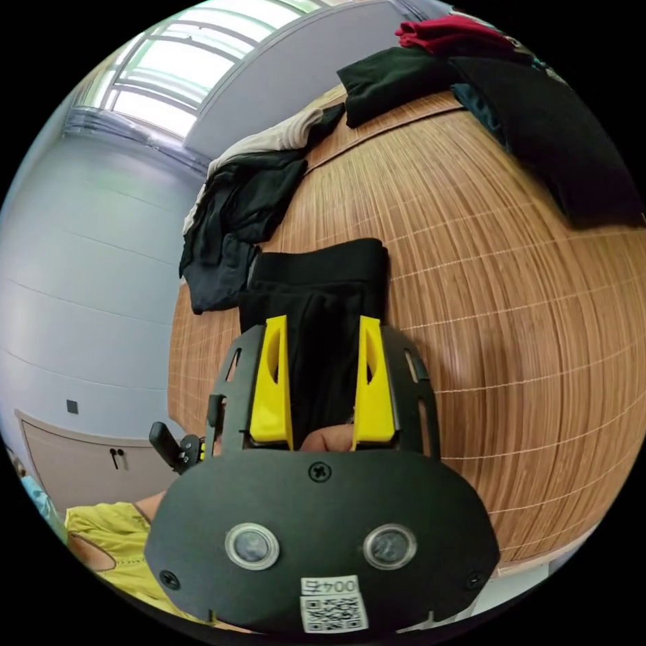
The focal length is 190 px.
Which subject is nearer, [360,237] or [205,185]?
[360,237]

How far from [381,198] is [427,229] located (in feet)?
0.325

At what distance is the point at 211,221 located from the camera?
510mm

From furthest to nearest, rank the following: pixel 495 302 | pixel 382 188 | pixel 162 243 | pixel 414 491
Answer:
pixel 162 243, pixel 382 188, pixel 495 302, pixel 414 491

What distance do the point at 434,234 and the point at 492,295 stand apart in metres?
0.098

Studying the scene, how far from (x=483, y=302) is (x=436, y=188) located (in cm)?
16.7

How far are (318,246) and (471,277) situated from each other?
9.25 inches

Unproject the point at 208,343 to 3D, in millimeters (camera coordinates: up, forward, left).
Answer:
(-62, 555, 370)

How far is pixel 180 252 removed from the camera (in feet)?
4.746

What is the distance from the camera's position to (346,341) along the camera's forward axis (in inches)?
7.96

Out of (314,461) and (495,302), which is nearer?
(314,461)

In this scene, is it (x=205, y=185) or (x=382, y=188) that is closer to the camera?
(x=382, y=188)

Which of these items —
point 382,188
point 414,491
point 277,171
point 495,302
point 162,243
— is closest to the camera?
point 414,491

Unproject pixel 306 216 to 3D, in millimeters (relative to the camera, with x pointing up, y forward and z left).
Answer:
(215, 355, 34)

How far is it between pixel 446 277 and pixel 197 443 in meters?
0.516

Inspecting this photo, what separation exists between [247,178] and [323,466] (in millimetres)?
650

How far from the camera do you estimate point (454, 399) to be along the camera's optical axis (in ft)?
0.482

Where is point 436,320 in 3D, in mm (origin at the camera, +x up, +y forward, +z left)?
(3, 176, -115)

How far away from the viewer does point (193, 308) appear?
64.9 centimetres

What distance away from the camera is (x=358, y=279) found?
0.203 meters

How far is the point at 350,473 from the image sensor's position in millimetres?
43

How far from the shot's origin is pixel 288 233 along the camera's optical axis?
38.1 centimetres

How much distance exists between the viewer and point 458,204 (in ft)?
0.572
